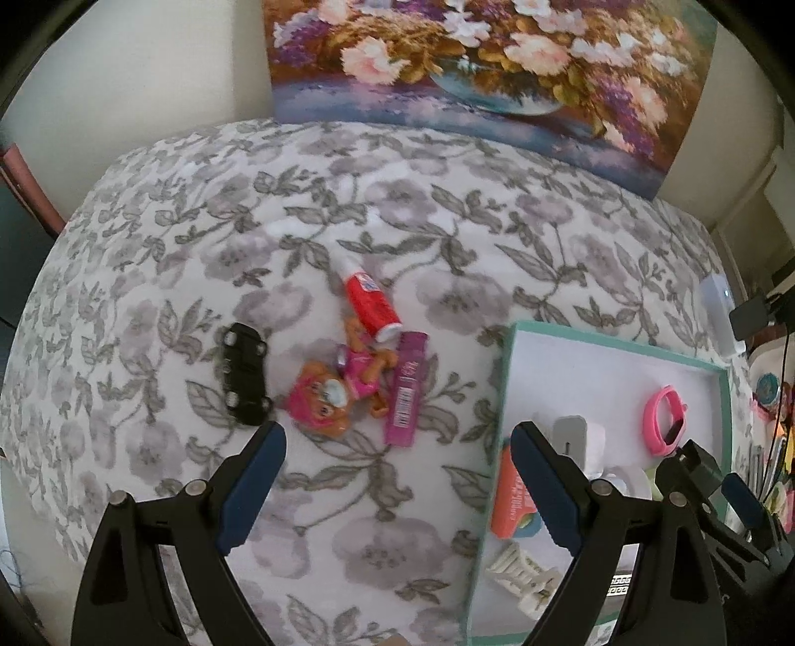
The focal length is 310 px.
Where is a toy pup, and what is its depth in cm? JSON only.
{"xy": [321, 398], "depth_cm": 17.9}
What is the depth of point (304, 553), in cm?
16.7
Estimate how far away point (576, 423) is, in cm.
16.1
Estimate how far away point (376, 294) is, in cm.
22.1
